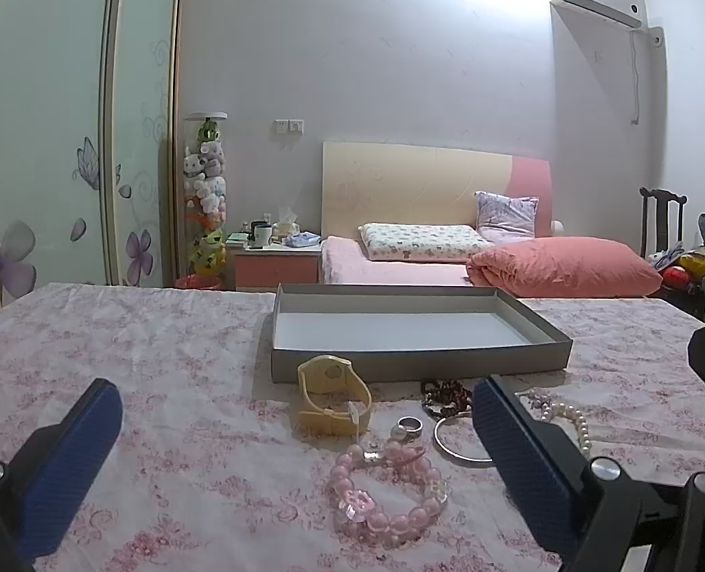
<question>How far into the scene is the point at 367,362, counting from the camera? In m, please.</question>
<answer>0.39 meters</answer>
<question>Which lies at a shorter distance from the camera: the point at 510,94 or the point at 124,252?</question>
<answer>the point at 124,252</answer>
<question>Tell me if the point at 250,123 is nearer to the camera than 4.2 meters. Answer yes or no.</question>
<answer>yes</answer>
<question>For this image, determine the depth of the point at 480,199. In m, please.</question>
<answer>2.41 meters</answer>
<question>Guess how far the point at 371,197 is from the lens. In m, please.</question>
<answer>2.40 meters</answer>
<question>What's the depth to the point at 174,314? In m, please.</question>
<answer>0.53 meters</answer>
